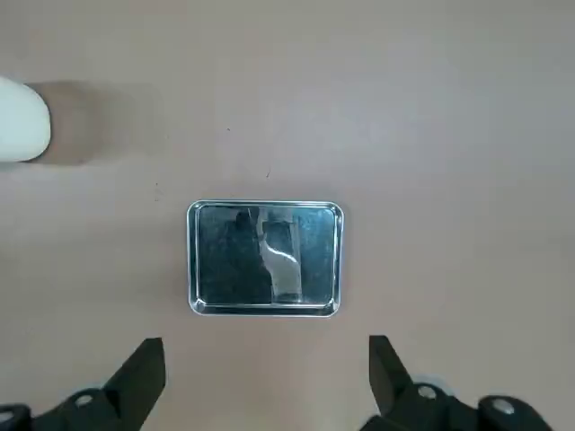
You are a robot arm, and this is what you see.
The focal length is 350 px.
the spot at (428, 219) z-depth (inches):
24.0
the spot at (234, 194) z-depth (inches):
23.7
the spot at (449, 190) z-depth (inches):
23.7
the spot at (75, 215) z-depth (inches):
23.8
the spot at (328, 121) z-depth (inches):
23.1
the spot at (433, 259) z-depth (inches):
24.4
